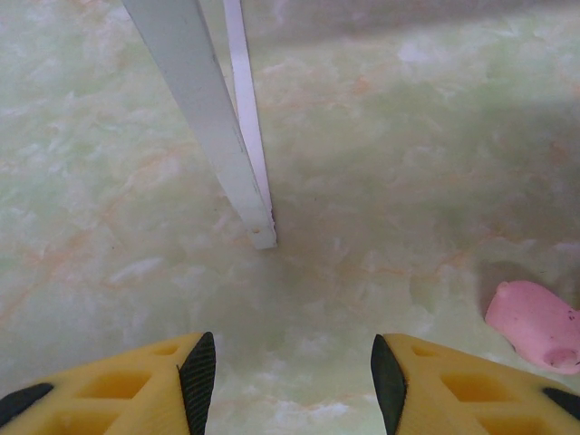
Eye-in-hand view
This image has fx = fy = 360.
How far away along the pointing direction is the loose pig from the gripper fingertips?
4.7 centimetres
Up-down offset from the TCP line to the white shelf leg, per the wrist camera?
Up by 4.2 centimetres
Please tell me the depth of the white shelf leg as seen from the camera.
9.7 centimetres
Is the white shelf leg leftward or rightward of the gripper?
Left
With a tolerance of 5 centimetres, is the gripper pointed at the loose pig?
No
